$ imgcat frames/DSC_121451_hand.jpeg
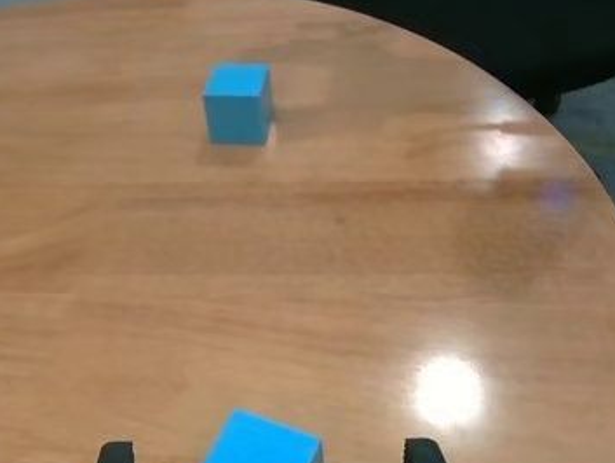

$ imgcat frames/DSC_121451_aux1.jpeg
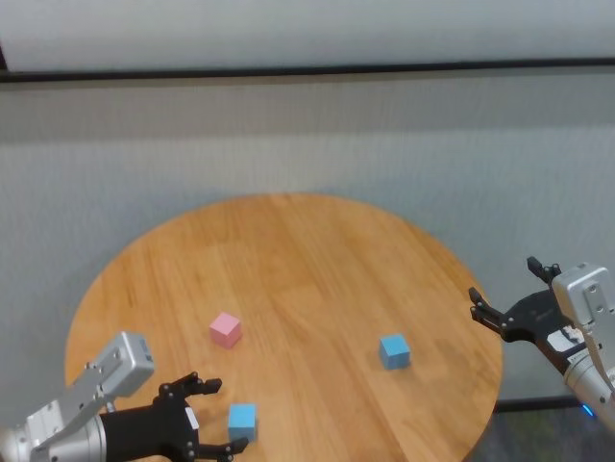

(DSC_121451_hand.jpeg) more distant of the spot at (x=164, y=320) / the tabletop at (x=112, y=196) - The tabletop at (x=112, y=196)
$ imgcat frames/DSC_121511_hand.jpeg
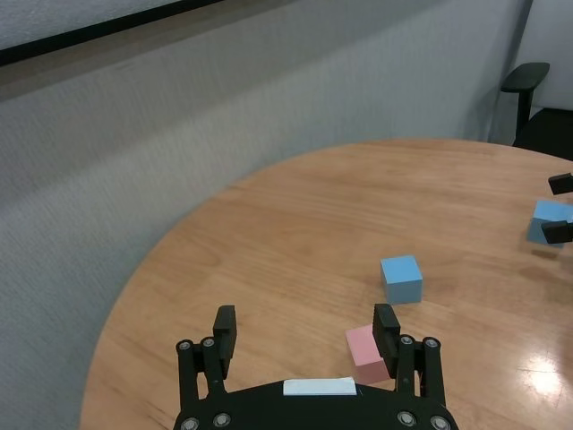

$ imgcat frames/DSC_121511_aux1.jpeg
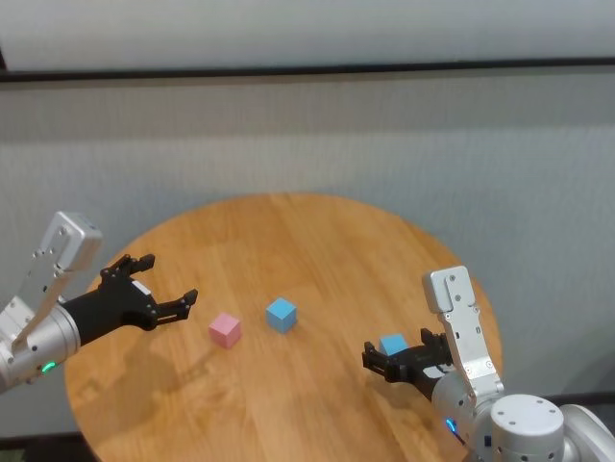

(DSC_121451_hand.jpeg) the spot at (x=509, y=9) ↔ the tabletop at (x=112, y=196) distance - 0.918 m
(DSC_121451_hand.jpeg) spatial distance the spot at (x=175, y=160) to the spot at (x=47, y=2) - 0.236 m
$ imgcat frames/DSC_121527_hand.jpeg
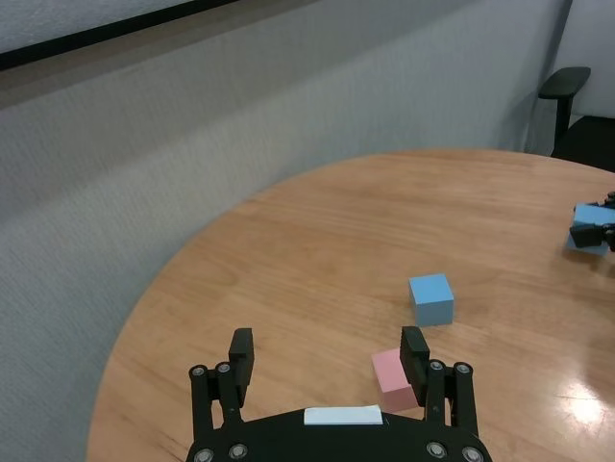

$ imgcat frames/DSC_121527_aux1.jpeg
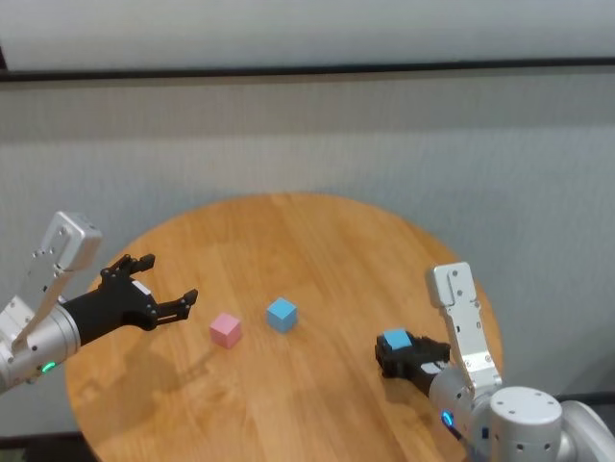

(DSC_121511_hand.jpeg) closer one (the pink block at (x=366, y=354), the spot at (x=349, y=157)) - The pink block at (x=366, y=354)
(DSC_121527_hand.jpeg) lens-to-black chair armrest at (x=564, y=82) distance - 1.008 m
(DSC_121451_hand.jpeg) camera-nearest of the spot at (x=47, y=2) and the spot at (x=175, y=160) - The spot at (x=175, y=160)
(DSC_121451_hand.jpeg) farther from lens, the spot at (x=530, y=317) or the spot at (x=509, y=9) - The spot at (x=509, y=9)
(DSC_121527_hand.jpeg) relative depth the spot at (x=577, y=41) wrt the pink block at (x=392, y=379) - 0.798 m
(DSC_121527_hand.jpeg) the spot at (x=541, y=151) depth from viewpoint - 1.295 m
